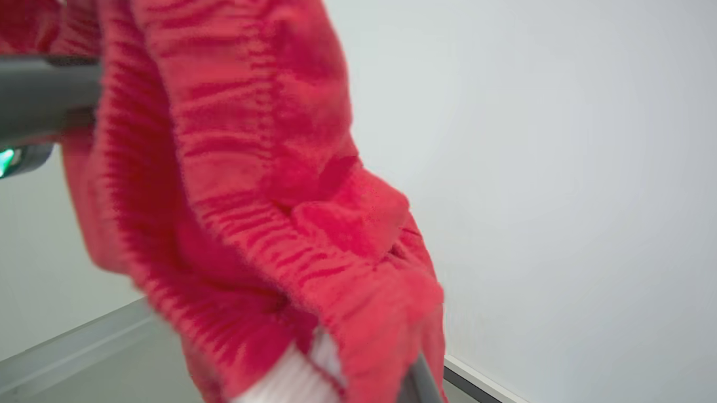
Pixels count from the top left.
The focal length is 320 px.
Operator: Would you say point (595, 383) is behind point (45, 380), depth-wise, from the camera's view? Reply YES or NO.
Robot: NO
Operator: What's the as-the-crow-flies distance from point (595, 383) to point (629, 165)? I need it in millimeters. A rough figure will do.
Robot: 305
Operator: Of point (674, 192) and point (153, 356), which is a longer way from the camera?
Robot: point (153, 356)
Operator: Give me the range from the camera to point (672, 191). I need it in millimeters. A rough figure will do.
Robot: 346
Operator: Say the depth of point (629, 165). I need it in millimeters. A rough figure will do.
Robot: 366
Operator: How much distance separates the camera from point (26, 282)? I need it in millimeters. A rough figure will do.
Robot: 522
